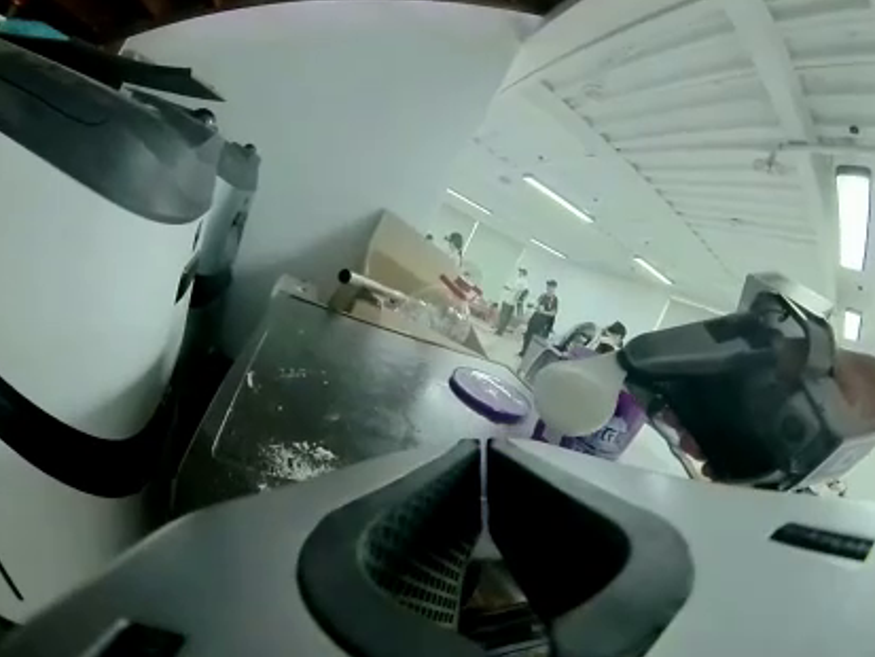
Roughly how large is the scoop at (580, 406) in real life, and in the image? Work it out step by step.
Real size ≈ 4.3 cm
Opposite edges: (574, 360), (584, 436)
Size in pixels = √((584 − 574)² + (436 − 360)²) = 77 px
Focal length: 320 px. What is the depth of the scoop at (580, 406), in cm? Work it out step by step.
Depth = focal length × real size / size in pixels = 320 × 4.3 / 77 = 17.9 cm
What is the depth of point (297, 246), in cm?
137.2
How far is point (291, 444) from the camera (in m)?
0.24
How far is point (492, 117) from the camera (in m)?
3.20
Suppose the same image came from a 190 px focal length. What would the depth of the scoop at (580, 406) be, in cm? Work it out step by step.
Depth = focal length × real size / size in pixels = 190 × 4.3 / 77 = 10.6 cm
